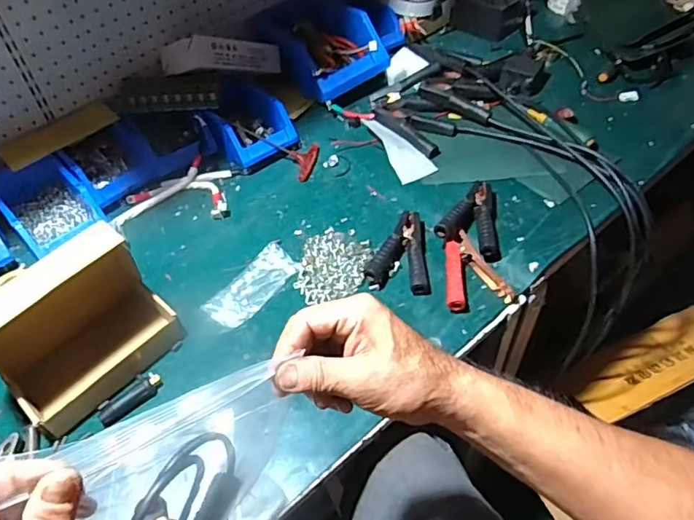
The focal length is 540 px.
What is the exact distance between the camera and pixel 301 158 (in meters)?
0.917

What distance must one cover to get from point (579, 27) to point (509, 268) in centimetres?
64.6

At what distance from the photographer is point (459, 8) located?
3.759ft

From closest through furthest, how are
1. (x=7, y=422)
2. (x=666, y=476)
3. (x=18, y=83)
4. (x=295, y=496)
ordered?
(x=666, y=476) < (x=295, y=496) < (x=7, y=422) < (x=18, y=83)

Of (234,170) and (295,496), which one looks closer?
(295,496)

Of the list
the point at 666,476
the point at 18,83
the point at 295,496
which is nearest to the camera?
the point at 666,476

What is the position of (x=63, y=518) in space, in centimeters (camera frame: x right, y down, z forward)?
(-15.3, 13.9, 28.6)

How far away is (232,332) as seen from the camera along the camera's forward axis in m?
0.723

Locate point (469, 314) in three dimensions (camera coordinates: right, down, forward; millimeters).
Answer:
(159, 71, 721)

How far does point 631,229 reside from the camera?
2.754 feet

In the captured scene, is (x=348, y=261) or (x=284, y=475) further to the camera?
(x=348, y=261)

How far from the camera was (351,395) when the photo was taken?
0.364 metres

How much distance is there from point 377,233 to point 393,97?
0.295 m

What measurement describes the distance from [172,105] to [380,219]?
15.85 inches

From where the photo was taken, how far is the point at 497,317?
0.722 metres

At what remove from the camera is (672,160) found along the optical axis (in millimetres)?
867

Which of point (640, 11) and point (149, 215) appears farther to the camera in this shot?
point (640, 11)

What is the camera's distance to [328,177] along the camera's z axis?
0.908 metres

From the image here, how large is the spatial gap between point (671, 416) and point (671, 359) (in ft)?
0.520

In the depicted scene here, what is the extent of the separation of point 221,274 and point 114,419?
9.52 inches

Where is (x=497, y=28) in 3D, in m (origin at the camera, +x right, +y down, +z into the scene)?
(0.302, -0.466, 1.113)

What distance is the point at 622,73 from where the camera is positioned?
3.334ft

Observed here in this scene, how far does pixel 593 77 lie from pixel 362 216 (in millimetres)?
538
